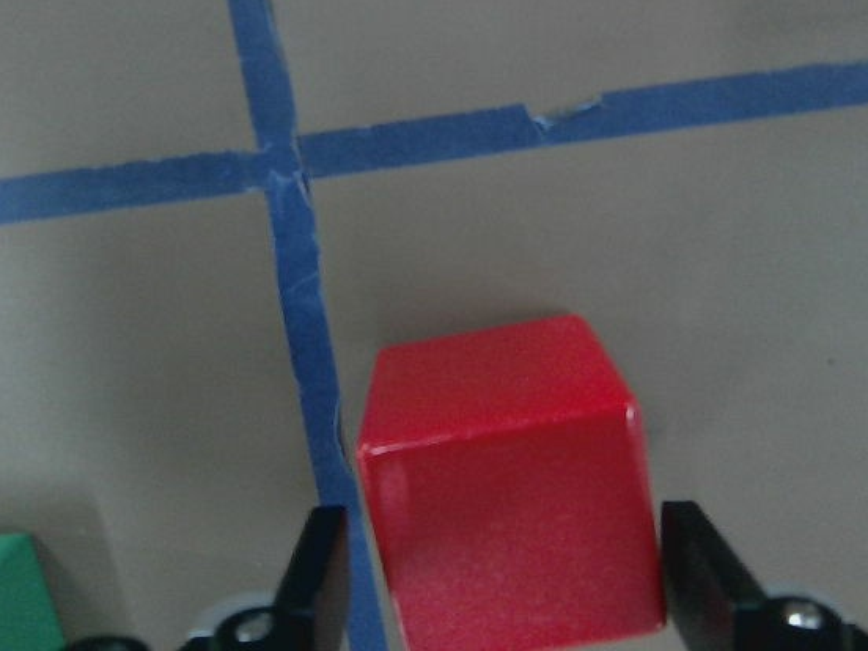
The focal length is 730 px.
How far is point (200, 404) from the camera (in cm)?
17.4
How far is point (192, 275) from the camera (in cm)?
16.7
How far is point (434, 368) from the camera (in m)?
0.152
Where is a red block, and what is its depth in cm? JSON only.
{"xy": [500, 453], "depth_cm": 12.5}
